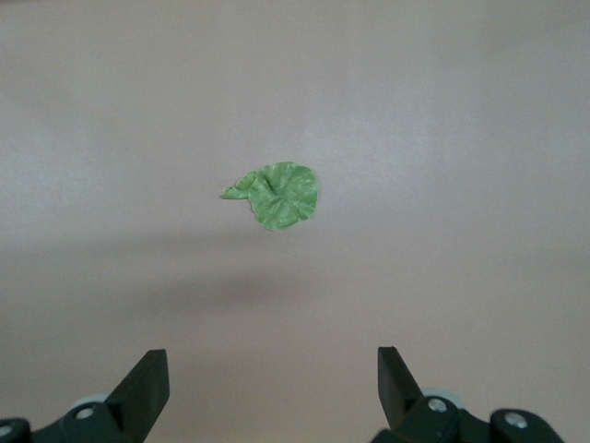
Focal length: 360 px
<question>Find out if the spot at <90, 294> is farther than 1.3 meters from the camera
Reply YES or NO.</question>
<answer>NO</answer>
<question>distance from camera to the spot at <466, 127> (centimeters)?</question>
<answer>That's 56.2 centimeters.</answer>
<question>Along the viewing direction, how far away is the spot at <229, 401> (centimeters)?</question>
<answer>That's 60.8 centimeters.</answer>
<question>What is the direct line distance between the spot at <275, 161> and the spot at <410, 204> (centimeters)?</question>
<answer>Close to 22.8 centimeters.</answer>
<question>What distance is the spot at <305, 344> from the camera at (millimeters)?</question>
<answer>Maybe 597 millimeters.</answer>
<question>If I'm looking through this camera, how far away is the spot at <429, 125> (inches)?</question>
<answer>Close to 22.1 inches.</answer>
